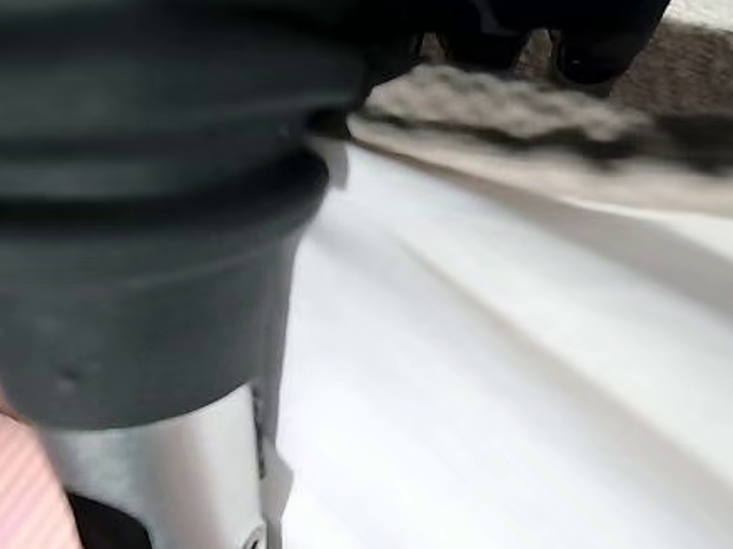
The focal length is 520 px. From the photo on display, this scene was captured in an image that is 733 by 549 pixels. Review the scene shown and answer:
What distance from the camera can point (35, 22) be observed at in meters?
0.115

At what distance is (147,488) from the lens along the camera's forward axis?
0.184 meters

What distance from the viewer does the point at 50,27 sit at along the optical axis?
4.54 inches

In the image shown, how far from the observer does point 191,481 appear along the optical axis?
18.7 cm

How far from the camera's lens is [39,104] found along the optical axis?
0.401ft

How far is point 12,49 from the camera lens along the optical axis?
11.6cm

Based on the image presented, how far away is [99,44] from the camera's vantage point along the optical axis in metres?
0.117

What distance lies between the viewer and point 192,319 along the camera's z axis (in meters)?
0.153
